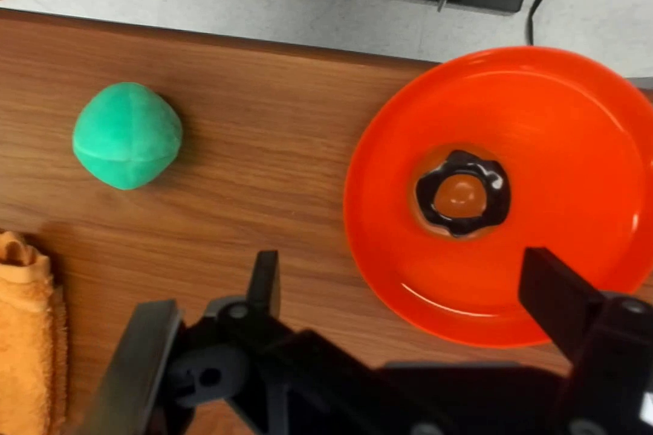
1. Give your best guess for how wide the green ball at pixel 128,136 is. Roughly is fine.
roughly 6 cm
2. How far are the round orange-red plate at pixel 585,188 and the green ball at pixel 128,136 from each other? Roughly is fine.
roughly 27 cm
